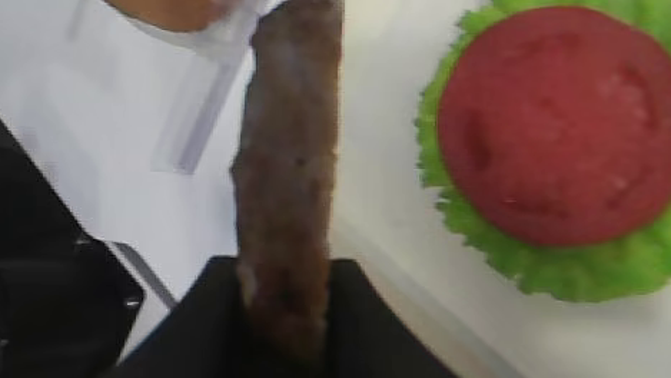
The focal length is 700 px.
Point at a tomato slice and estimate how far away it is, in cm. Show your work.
Position in the image: (565, 120)
Edges: (566, 7), (566, 245)
Size in pixels = 245 − 7 = 238 px
Physical size ≈ 8.0 cm
Depth = focal length × physical size ÷ size in pixels = 700 × 8.0 ÷ 238 = 23.5 cm
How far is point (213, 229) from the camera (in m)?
0.399
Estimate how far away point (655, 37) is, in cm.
22.8
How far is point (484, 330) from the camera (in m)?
0.280
